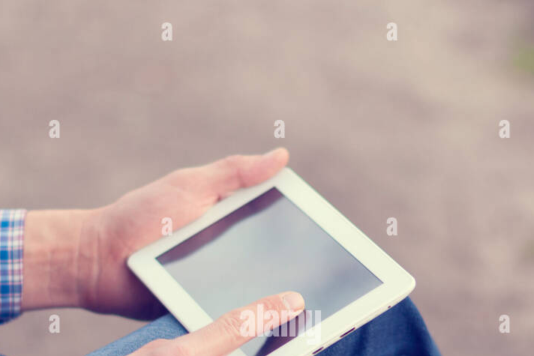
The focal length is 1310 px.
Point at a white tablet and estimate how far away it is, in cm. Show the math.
Pixel: (271, 265)
Edge pixels: (128, 263), (415, 282)
Size in pixels = √((415 − 128)² + (282 − 263)²) = 288 px
Real size ≈ 22.3 cm
Depth = focal length × real size ÷ size in pixels = 1310 × 22.3 ÷ 288 = 101.4 cm
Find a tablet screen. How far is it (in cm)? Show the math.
Pixel: (268, 265)
Edge pixels: (159, 255), (381, 282)
Size in pixels = √((381 − 159)² + (282 − 255)²) = 224 px
Real size ≈ 17.4 cm
Depth = focal length × real size ÷ size in pixels = 1310 × 17.4 ÷ 224 = 101.8 cm
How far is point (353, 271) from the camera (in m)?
0.991
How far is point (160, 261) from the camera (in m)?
1.053
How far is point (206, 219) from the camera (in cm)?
106.7
